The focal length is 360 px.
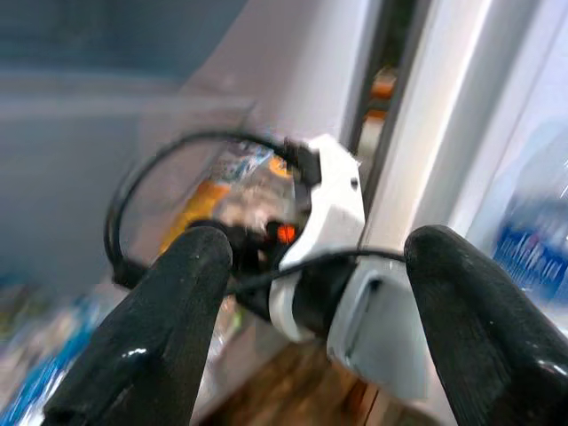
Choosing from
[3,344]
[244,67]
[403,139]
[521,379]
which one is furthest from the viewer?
[244,67]

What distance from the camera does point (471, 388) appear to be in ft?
0.220

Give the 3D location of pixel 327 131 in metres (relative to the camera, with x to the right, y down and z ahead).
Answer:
(0.037, -0.076, 0.337)

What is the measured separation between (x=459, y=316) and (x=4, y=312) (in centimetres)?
30.9

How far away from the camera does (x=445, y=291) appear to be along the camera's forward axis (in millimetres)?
78

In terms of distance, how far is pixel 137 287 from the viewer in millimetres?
71

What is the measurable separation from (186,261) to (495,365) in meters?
0.061

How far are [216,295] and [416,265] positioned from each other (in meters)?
0.053

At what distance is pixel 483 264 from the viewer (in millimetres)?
74

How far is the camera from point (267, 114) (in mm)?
370

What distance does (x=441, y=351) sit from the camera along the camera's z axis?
79mm

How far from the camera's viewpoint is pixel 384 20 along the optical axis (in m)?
0.288

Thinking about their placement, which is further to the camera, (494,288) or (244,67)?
(244,67)

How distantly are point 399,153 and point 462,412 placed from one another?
0.254 metres

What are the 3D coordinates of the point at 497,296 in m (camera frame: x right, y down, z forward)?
(0.038, 0.015, 0.065)

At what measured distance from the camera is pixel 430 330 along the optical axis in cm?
8.5

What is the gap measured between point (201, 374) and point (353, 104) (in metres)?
0.280

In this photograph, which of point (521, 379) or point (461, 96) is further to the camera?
point (461, 96)

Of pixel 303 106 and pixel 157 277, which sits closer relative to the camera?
pixel 157 277

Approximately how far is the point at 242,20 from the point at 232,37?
0.020m

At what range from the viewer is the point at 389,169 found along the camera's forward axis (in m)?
0.309

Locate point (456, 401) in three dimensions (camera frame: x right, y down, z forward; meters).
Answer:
(0.034, 0.038, 0.072)

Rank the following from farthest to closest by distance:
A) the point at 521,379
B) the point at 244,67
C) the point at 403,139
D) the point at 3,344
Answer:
the point at 244,67
the point at 403,139
the point at 3,344
the point at 521,379
